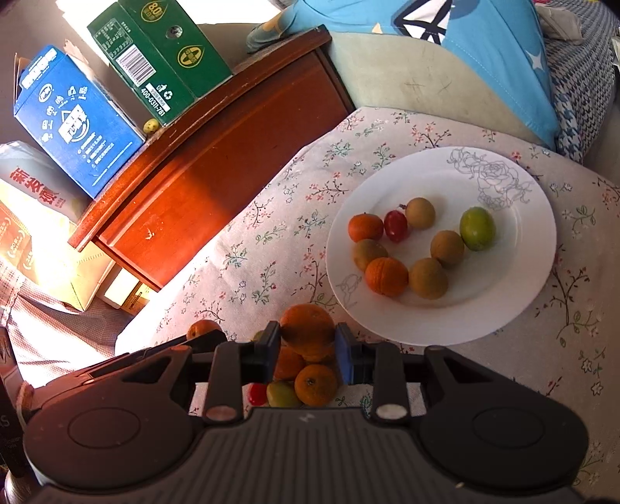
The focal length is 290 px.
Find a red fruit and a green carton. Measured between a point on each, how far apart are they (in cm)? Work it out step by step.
Red fruit: at (396, 226), depth ≈ 23.4 cm
Green carton: at (163, 58), depth ≈ 25.6 cm
Difference across the image ≈ 33.1 cm
Depth difference = 25.6 − 23.4 = 2.2 cm
Total distance = √(difference across the image² + depth difference²) = √(33.1² + 2.2²) = 33.2 cm
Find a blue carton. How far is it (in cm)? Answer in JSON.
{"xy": [78, 124], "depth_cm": 31.1}
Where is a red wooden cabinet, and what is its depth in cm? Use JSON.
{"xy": [217, 171], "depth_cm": 38.9}
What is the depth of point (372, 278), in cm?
20.6
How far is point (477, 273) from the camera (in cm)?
18.5
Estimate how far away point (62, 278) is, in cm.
38.8
